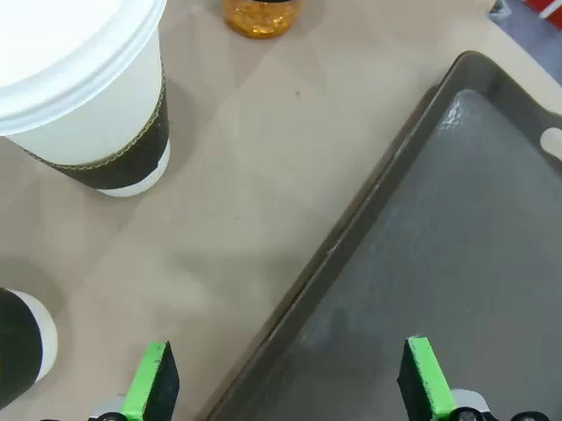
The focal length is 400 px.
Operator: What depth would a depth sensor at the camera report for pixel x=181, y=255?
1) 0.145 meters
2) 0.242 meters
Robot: 2)
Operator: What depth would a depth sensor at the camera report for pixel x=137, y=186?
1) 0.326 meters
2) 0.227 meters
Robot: 2)
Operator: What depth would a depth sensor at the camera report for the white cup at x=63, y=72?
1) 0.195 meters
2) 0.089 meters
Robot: 2)
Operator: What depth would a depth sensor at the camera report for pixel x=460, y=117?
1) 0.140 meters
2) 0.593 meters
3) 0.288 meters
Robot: 3)
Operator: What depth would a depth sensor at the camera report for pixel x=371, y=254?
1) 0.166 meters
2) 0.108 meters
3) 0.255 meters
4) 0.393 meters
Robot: 3)
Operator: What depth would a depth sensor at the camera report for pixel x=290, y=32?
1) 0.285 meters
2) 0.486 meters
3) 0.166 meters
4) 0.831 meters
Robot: 1)
